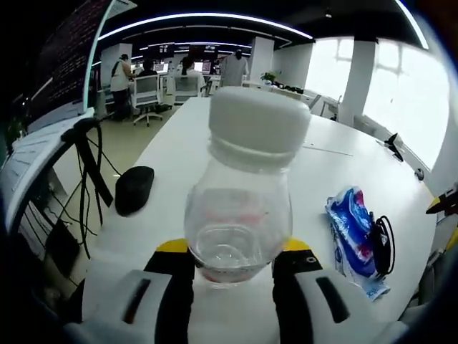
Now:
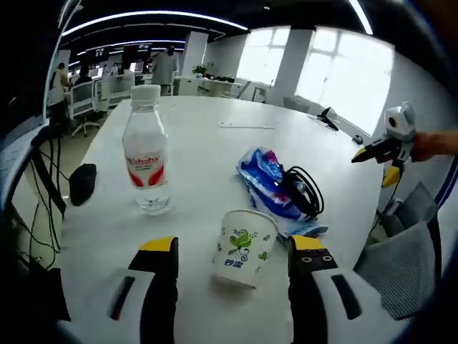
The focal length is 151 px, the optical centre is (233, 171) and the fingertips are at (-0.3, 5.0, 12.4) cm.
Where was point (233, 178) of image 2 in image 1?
[320, 219]
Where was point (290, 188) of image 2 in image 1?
[376, 242]
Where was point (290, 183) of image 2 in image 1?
[377, 239]
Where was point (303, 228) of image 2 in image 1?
[373, 289]
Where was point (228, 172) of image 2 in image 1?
[315, 209]
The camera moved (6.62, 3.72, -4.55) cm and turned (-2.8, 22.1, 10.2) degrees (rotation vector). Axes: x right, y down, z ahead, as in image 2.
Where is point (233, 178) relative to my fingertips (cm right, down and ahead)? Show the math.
Match in image 1: (320, 219)
Lens distortion: too large to triangulate
Depth: about 31.5 cm
Right of the camera = (x - centre x) * depth / focal length = (233 - 233) * 31.5 / 151 = 0.0 cm
Down from the camera = (y - centre y) * depth / focal length = (178 - 171) * 31.5 / 151 = 1.5 cm
From the fingertips = (right, down, depth) - fingertips = (0.0, 1.5, 31.5) - (-0.3, 5.0, 12.4) = (0.3, -3.5, 19.1) cm
Would closing now pinch that exact spot? no
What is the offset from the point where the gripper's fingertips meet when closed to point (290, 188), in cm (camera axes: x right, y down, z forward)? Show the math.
Match in image 1: (376, 242)
Lens distortion: too large to triangulate
Depth: about 24.9 cm
Right of the camera: about 9.9 cm
Down from the camera: about 2.8 cm
From the fingertips = (right, down, depth) - fingertips = (9.9, 2.8, 24.9) - (-0.3, 5.0, 12.4) = (10.2, -2.2, 12.5) cm
Would closing now pinch that exact spot? no
